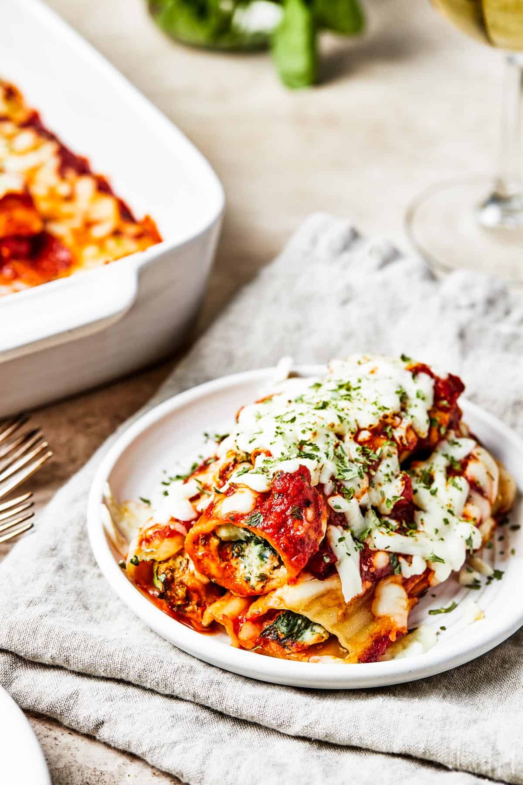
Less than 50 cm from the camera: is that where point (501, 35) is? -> nope
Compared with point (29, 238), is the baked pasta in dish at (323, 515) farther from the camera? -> nope
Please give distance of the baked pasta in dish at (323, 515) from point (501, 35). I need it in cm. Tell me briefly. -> Around 34.6 cm.
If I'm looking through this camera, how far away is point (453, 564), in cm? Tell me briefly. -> Roughly 67.8 cm.
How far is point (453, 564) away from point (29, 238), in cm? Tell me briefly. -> It comes to 32.3 cm.
